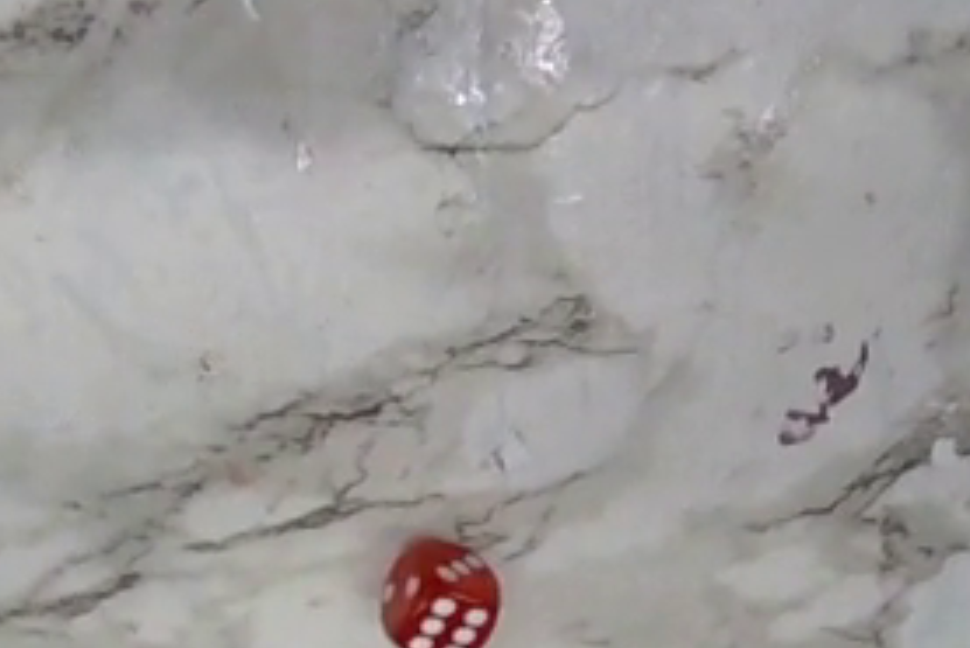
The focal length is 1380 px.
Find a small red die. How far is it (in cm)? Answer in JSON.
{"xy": [439, 600], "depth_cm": 25.5}
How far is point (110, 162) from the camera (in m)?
0.21
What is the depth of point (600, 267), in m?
0.24
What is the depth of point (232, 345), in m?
0.23
